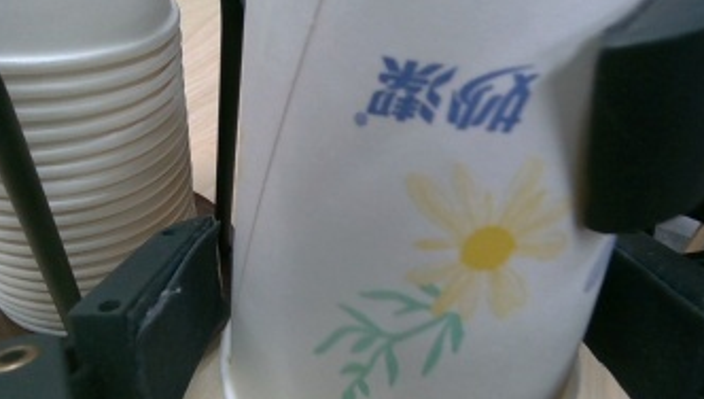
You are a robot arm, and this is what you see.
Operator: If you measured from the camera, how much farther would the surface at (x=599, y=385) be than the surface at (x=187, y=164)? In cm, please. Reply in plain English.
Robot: I'd say 4.7 centimeters.
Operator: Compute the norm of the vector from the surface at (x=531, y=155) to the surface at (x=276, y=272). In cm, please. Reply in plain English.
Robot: I'd say 3.6 centimeters.
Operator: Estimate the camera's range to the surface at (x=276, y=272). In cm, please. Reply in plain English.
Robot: Approximately 6.2 centimeters.
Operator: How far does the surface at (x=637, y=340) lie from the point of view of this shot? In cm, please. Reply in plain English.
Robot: The surface at (x=637, y=340) sits about 7.3 centimeters away.
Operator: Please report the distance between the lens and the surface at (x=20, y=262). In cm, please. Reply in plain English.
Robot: It's roughly 12.9 centimeters from the lens.
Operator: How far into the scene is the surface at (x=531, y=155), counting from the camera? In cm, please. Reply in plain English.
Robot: Roughly 4.1 centimeters from the viewpoint.
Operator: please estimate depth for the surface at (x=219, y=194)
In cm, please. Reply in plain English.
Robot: That's 17.2 centimeters.
